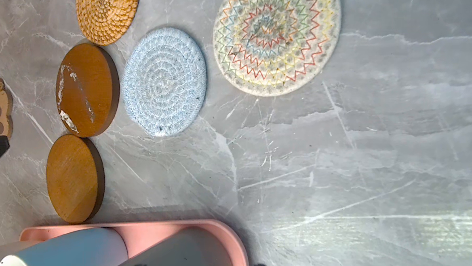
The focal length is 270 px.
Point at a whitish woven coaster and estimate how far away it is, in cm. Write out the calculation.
Location: (276, 24)
Edge pixels: (222, 0), (333, 51)
Span in pixels = sqrt((333 - 222)**2 + (51 - 0)**2) = 122 px
Physical span ~ 10.4 cm
Distance from the camera = focal length * physical span / span in pixels = 270 * 10.4 / 122 = 23.0 cm
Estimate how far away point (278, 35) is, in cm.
22.1
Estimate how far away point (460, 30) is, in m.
0.170
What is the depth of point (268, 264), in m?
0.236
